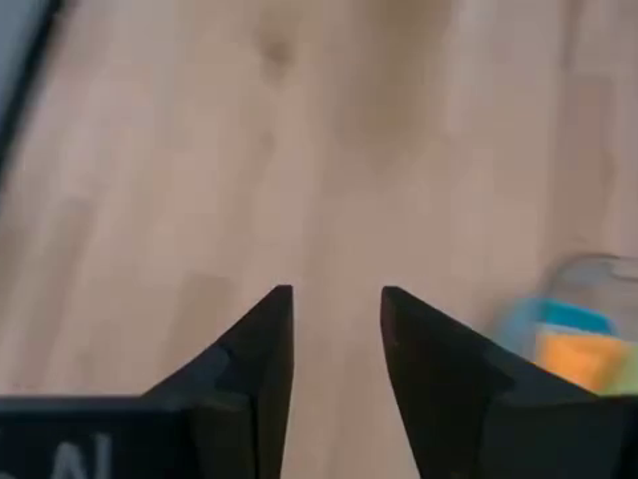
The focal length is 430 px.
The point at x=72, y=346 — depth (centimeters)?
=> The camera is 34.6 centimeters from the point at x=72, y=346.
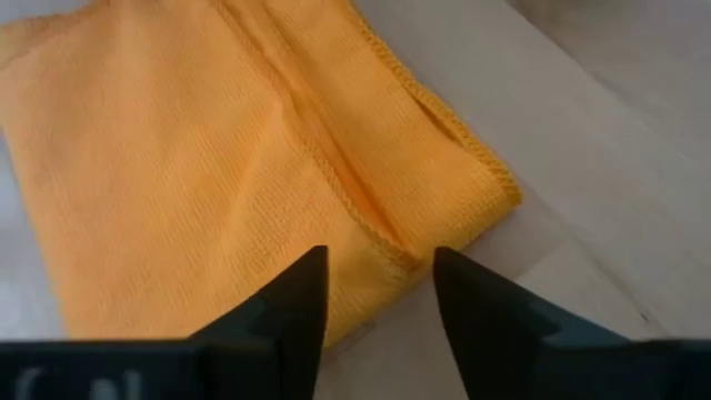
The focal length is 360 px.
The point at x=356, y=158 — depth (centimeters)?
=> The camera is 13.3 centimeters from the point at x=356, y=158.
